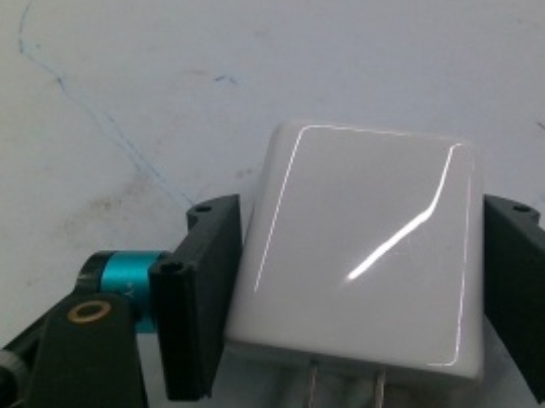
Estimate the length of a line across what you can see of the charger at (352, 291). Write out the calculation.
True size: about 4.3 cm
Edges: (236, 279), (481, 306)
Size in the image = sqrt((481 - 236)^2 + (306 - 279)^2) = 246 px
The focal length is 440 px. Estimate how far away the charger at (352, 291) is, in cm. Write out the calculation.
Depth = focal length * true size / size in the image = 440 * 4.3 / 246 = 7.7 cm
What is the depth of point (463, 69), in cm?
13.8
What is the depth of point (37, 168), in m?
0.126
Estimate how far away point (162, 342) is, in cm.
7.0
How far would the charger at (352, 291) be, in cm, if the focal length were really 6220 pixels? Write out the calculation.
Depth = focal length * true size / size in the image = 6220 * 4.3 / 246 = 108.7 cm
